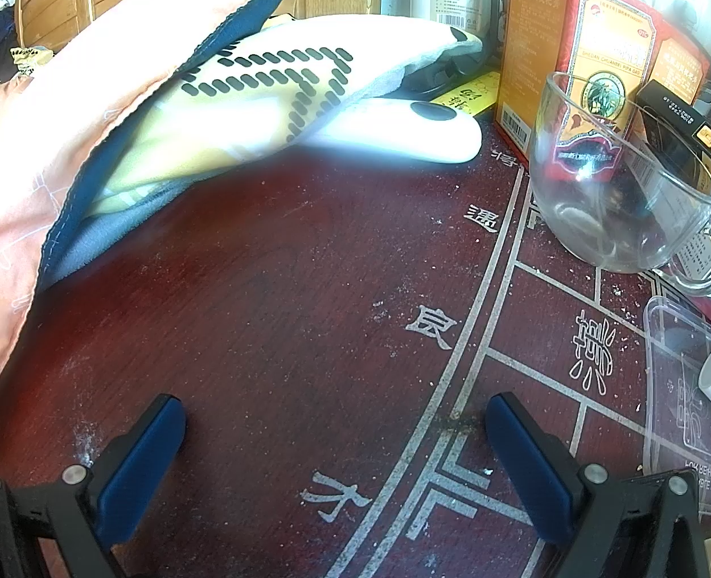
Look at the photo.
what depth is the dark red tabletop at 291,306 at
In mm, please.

168 millimeters

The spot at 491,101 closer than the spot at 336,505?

no

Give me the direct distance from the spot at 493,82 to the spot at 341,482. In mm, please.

415 millimeters

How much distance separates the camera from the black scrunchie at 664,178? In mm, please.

I don't see any black scrunchie in this image.

